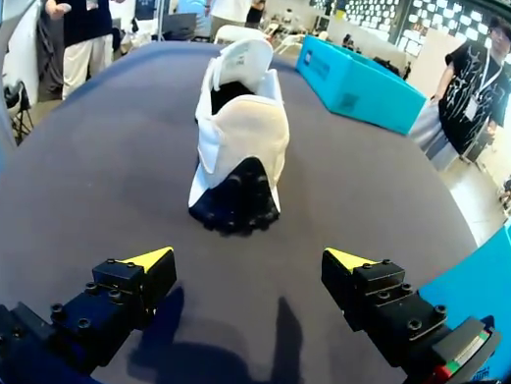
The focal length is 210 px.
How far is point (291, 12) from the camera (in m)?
4.371
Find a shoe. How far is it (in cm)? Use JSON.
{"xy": [239, 112], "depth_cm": 13.3}
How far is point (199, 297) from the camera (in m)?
0.145
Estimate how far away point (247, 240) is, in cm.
19.1
